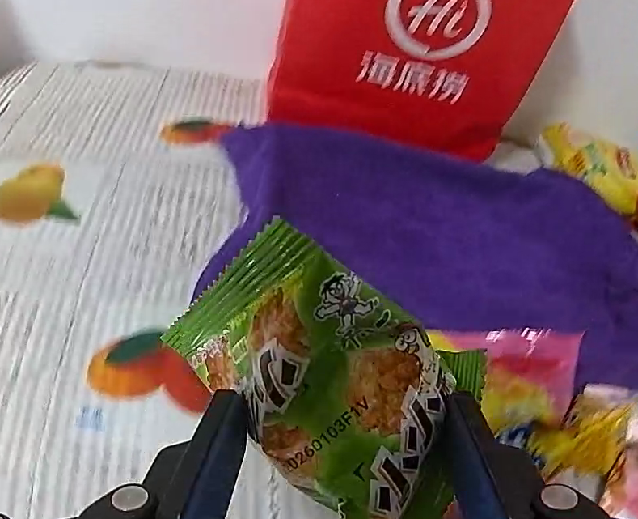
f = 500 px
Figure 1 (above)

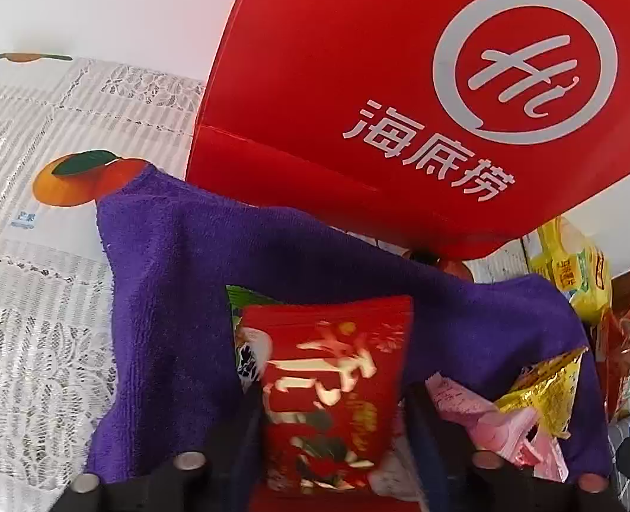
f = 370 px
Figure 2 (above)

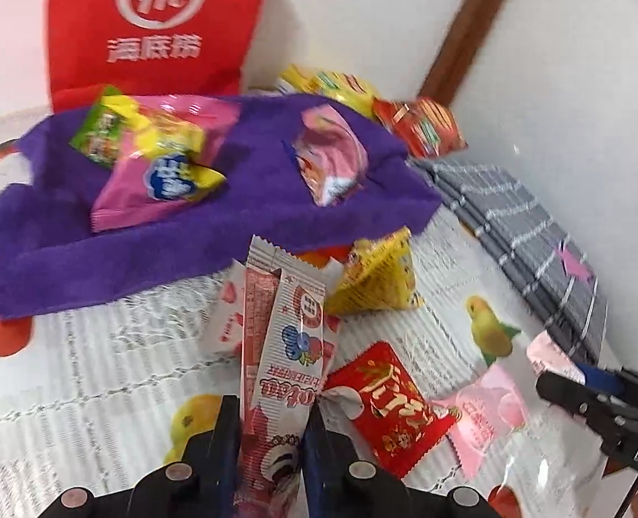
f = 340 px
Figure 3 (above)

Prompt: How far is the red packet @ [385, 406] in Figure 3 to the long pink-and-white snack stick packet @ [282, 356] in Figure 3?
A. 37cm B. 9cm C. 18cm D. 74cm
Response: B.

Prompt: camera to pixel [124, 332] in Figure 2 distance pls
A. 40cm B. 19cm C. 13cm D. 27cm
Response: C.

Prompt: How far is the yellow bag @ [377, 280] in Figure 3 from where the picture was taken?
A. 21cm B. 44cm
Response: A.

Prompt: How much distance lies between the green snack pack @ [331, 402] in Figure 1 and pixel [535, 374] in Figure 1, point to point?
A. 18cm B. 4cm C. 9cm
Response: A.

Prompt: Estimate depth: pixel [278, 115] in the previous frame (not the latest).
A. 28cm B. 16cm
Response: B.

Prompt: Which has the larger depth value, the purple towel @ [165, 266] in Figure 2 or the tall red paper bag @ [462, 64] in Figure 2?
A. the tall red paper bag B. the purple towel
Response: B.

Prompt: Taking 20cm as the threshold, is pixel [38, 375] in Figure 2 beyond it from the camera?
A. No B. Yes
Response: A.

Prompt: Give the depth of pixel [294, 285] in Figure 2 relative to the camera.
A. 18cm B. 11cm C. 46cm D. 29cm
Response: A.

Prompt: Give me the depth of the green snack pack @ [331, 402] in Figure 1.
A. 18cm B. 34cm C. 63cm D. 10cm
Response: D.

